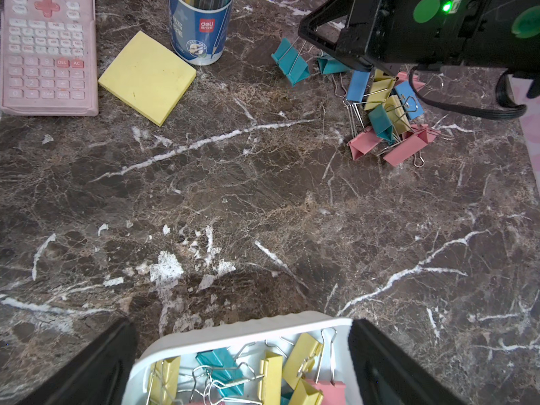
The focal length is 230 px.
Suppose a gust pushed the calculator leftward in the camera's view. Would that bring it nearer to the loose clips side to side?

no

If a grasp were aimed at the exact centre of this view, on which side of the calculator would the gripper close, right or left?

right

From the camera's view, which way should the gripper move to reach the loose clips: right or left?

right

